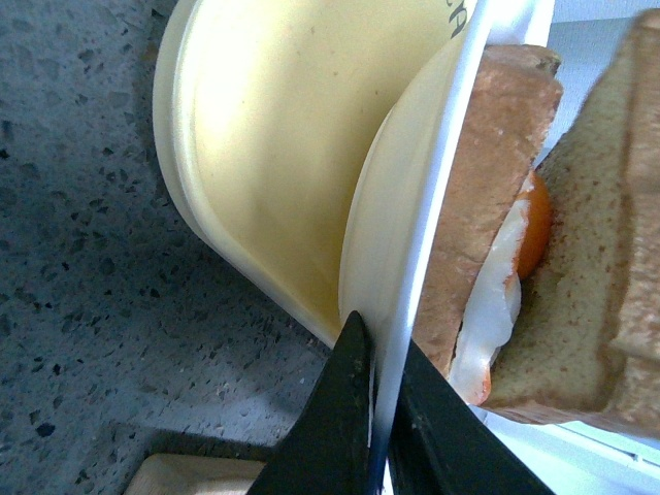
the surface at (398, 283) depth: 7 centimetres
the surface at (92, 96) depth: 8 centimetres
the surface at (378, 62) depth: 14 centimetres
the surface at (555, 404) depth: 11 centimetres
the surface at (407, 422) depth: 7 centimetres
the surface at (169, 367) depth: 11 centimetres
